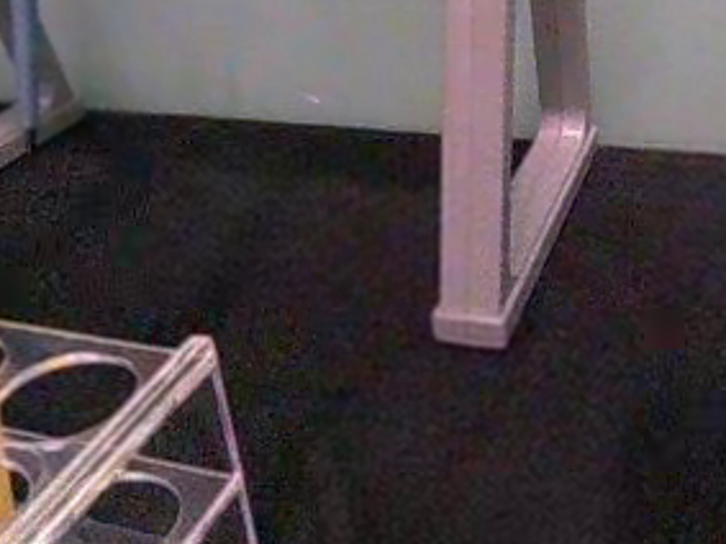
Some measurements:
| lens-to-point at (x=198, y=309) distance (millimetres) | 378 |
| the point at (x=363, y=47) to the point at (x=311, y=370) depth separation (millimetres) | 164 |
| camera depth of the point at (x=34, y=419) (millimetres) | 332 |
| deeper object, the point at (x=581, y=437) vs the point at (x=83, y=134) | point at (x=83, y=134) |
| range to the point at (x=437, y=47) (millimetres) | 485 |
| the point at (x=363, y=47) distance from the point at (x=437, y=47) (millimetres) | 38 |
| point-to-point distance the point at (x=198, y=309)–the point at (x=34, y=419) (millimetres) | 71 |
